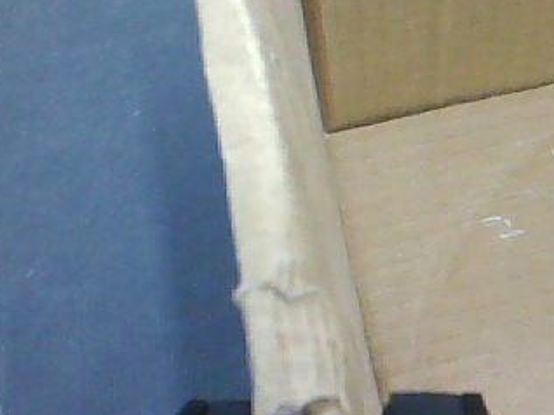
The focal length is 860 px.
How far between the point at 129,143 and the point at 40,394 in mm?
149

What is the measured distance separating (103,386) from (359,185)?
20.0cm

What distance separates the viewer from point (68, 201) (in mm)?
511

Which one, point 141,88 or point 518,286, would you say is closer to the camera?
point 518,286

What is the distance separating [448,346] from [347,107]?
99 millimetres

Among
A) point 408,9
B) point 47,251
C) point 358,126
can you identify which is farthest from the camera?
point 47,251

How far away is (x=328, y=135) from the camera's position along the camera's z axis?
1.109ft

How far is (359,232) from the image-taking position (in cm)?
30.9

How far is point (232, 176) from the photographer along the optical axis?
105mm

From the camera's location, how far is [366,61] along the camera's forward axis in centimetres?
30.1

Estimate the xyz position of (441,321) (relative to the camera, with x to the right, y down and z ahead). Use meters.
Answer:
(0.056, 0.039, 0.289)

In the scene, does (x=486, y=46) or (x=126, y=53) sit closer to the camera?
(x=486, y=46)

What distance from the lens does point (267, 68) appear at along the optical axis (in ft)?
0.375

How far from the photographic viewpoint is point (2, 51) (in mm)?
589

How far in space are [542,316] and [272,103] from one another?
0.205m

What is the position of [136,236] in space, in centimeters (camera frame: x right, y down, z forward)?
(-7.6, 1.6, 47.1)

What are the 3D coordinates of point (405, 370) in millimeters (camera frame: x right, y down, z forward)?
(42, 54, 281)

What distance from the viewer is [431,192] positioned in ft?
1.027

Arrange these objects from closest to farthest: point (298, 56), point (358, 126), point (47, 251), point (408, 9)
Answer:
point (298, 56)
point (408, 9)
point (358, 126)
point (47, 251)

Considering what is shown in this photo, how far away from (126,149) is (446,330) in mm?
275

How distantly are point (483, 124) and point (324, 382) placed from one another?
0.820 ft

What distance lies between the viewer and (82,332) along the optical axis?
46.5cm

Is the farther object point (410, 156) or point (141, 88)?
point (141, 88)
